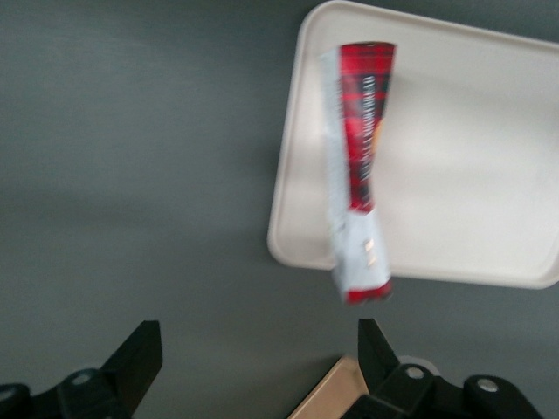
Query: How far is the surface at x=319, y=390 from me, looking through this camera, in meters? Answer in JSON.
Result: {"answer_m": 0.445}
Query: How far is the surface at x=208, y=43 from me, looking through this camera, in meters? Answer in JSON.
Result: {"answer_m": 0.309}
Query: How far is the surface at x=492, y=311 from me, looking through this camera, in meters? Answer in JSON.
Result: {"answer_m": 0.441}
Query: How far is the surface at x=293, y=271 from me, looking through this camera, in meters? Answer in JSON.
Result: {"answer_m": 0.398}
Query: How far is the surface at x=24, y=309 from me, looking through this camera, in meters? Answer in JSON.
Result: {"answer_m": 0.385}
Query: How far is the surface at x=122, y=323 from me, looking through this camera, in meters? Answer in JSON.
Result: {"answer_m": 0.402}
